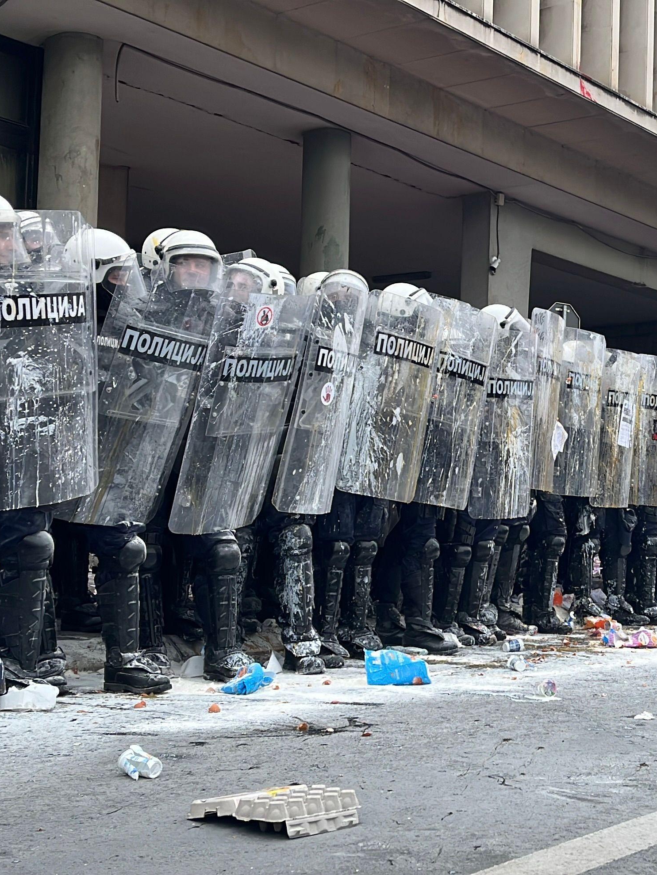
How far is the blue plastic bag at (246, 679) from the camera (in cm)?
608.6
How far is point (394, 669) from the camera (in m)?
6.512
